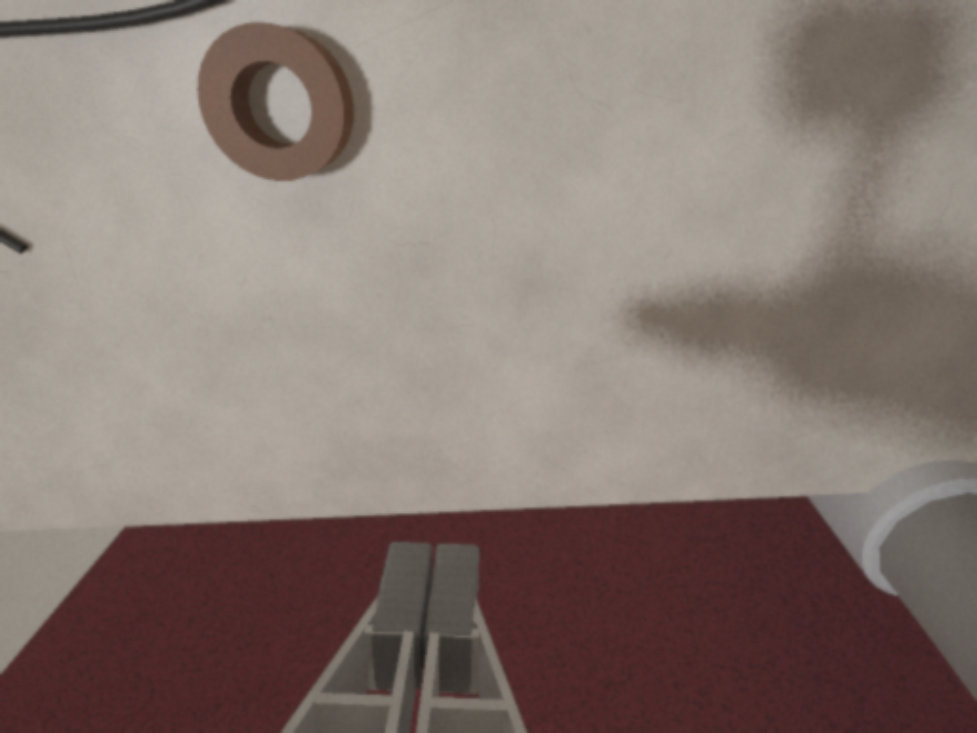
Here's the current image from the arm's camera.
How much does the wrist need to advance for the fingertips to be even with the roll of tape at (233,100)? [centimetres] Along the tool axis, the roll of tape at (233,100) sits beyond the tool tip by 16.2cm.
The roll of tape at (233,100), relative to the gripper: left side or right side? To line up with the roll of tape at (233,100), the gripper must shift left.
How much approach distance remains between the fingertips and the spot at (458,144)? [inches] Depth-wise, along the approach, the spot at (458,144) lies in front of the fingers by 7.0in.
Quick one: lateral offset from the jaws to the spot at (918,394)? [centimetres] Compared with the fingertips, the spot at (918,394) sits off to the side by 23.7cm to the right.
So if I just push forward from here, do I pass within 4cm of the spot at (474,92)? no
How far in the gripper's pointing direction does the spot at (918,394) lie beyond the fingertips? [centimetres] For the fingertips to be even with the spot at (918,394), the arm must advance 17.9cm.
